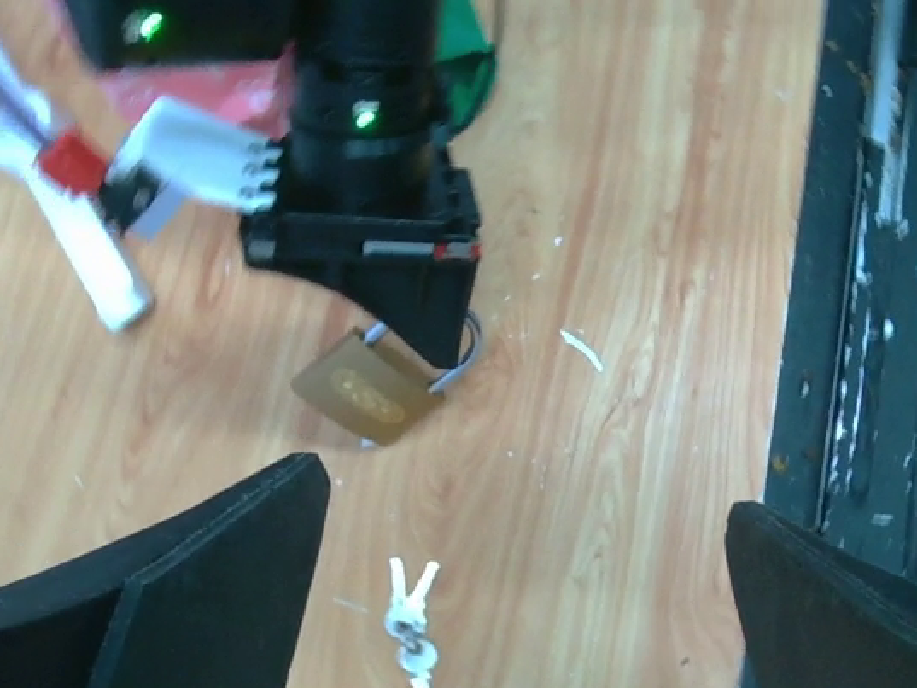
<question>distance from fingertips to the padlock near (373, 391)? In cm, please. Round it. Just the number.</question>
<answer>25</answer>
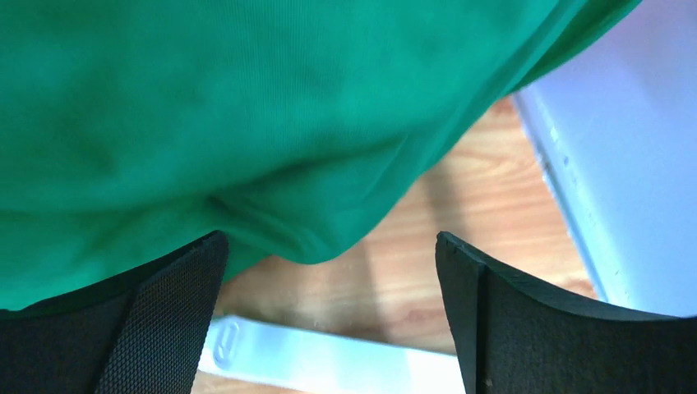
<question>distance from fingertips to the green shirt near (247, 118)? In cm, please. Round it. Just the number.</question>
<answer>7</answer>
